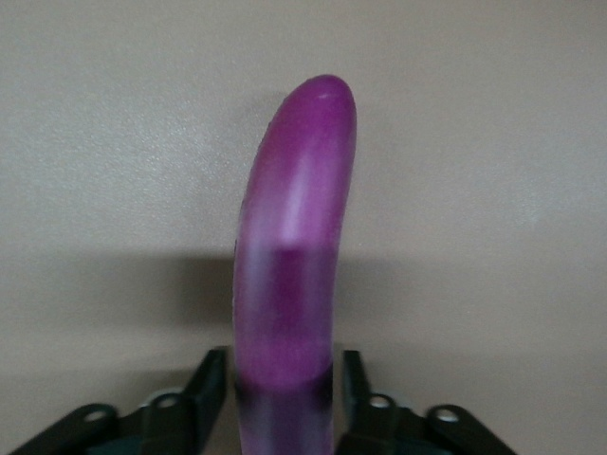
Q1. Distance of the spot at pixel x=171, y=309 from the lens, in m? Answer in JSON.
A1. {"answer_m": 0.154}

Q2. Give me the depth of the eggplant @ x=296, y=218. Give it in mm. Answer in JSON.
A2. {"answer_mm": 125}

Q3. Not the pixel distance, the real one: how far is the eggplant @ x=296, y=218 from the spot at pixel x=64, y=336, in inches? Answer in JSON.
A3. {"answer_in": 4.1}

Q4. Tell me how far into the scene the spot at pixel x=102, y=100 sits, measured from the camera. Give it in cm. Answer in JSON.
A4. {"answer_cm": 14.6}

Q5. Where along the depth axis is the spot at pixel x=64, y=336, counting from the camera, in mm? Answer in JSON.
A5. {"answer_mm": 145}

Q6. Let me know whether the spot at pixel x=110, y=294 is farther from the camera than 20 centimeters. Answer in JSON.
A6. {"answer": false}

